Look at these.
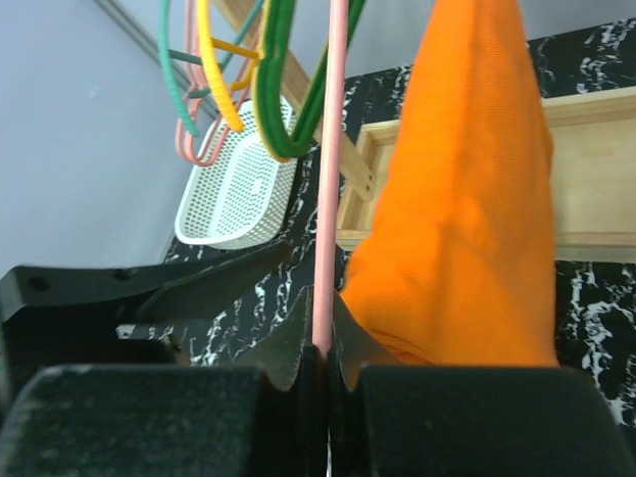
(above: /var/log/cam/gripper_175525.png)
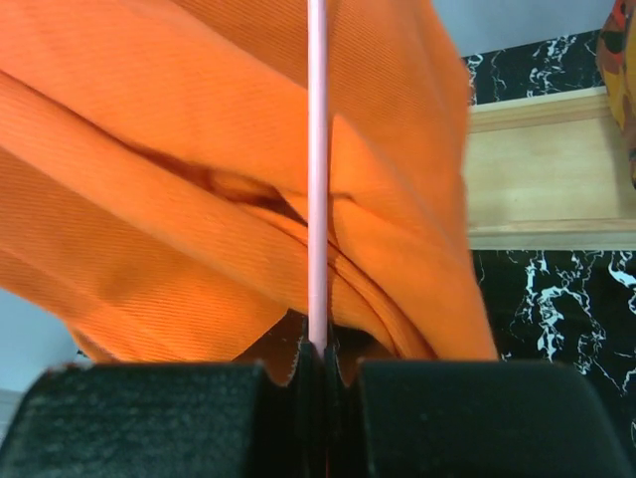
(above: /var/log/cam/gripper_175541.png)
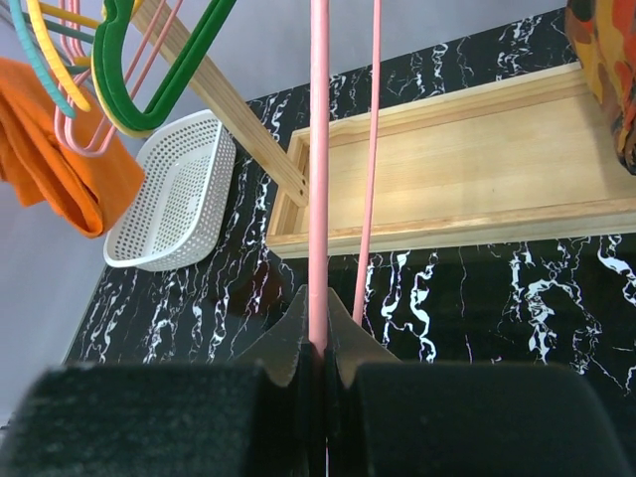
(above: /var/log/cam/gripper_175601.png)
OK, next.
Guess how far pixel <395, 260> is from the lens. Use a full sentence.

From the viewpoint of this photo, pixel <395, 260> is 0.552 meters away.

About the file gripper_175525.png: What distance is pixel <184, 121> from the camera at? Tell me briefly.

Looking through the camera, pixel <184, 121> is about 0.349 meters away.

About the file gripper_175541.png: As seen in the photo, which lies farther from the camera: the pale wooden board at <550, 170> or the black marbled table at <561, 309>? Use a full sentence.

Seen from the camera, of the pale wooden board at <550, 170> and the black marbled table at <561, 309> the further one is the pale wooden board.

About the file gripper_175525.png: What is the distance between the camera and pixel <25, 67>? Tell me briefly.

Along the camera's viewing axis, pixel <25, 67> is 0.772 meters out.

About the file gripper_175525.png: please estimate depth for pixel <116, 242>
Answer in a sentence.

The distance from the camera to pixel <116, 242> comes out to 0.935 meters.

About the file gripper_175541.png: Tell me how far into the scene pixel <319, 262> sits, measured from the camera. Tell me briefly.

The camera depth at pixel <319, 262> is 0.100 meters.

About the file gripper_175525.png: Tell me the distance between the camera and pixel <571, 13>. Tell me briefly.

Measured from the camera, pixel <571, 13> is 0.655 meters away.

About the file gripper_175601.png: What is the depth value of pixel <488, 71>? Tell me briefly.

The camera is separated from pixel <488, 71> by 0.643 meters.

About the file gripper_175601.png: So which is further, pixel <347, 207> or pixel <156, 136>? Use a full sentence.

Between pixel <347, 207> and pixel <156, 136>, the object deeper in the scene is pixel <156, 136>.

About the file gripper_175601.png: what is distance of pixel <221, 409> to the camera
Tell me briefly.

The camera sees pixel <221, 409> at a depth of 0.031 meters.

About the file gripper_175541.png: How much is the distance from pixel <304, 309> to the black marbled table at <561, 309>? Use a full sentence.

Taking depth into account, pixel <304, 309> and the black marbled table at <561, 309> are 0.483 meters apart.

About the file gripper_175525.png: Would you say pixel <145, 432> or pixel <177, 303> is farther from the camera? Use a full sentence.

Of pixel <145, 432> and pixel <177, 303>, the one with the larger depth is pixel <177, 303>.

